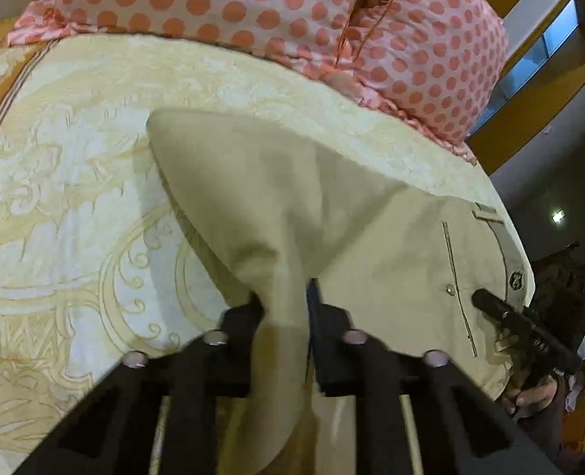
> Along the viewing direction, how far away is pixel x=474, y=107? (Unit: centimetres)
~45.1 cm
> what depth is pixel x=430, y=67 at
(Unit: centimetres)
~36.0 cm
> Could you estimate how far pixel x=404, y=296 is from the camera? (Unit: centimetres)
~18.0 cm
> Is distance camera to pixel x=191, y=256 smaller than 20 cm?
Yep
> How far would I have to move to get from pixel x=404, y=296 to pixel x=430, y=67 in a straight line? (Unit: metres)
~0.421 m
